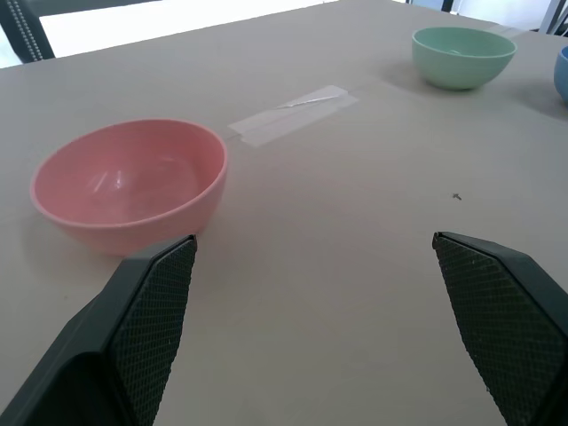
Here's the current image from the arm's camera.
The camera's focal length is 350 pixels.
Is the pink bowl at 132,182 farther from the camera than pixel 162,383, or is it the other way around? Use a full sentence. Looking at the pink bowl at 132,182 and pixel 162,383, the one further back is the pink bowl at 132,182.
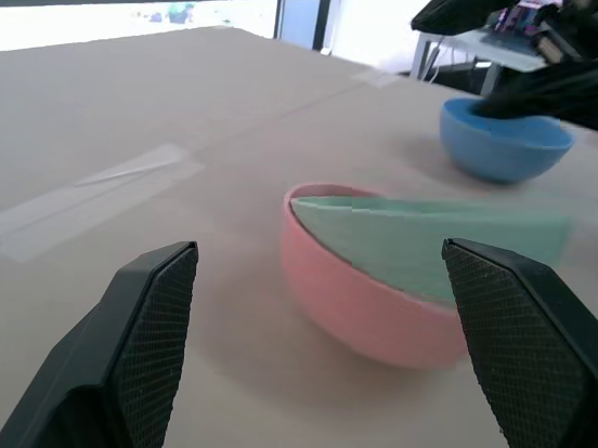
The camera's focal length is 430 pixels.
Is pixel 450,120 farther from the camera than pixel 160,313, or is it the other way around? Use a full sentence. Looking at pixel 450,120 and pixel 160,313, the one further back is pixel 450,120.
